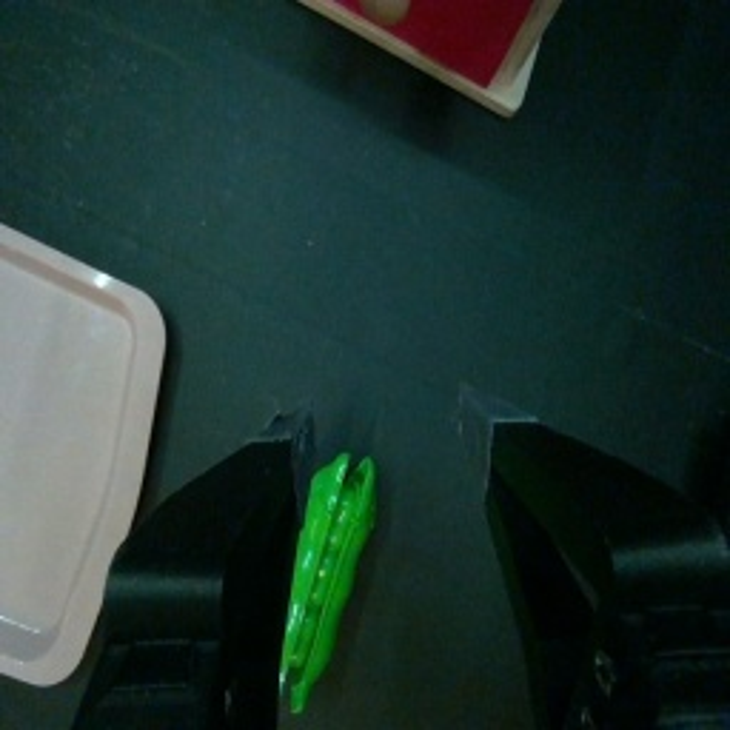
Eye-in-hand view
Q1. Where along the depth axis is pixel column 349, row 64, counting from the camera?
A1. Approx. 9.7 inches.

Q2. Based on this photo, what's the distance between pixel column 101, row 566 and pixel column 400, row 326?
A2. Approx. 7.4 inches.

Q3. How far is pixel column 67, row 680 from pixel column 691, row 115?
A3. Approx. 16.7 inches.

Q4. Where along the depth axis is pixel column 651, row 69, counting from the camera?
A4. Approx. 10.1 inches.

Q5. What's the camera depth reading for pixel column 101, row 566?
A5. Approx. 9.3 inches.

